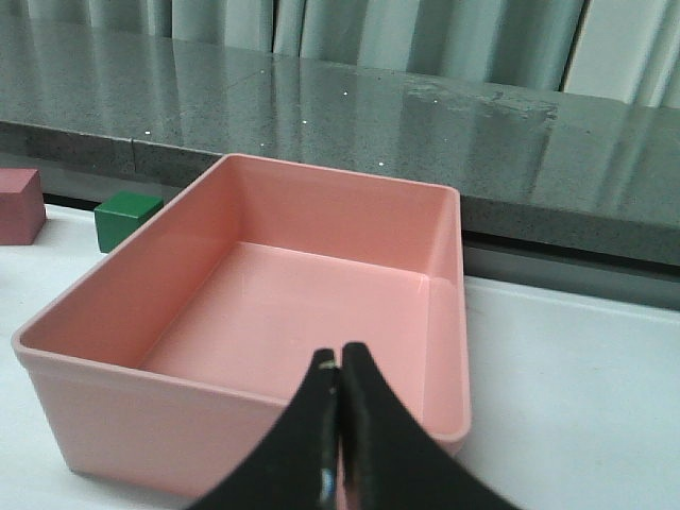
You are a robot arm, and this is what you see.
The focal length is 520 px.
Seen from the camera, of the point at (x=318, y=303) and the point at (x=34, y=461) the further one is the point at (x=318, y=303).
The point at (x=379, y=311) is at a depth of forty-nine centimetres.
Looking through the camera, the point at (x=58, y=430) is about thirty centimetres away.
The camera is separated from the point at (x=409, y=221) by fifty-three centimetres.
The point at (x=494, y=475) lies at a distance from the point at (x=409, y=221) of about twenty-five centimetres.
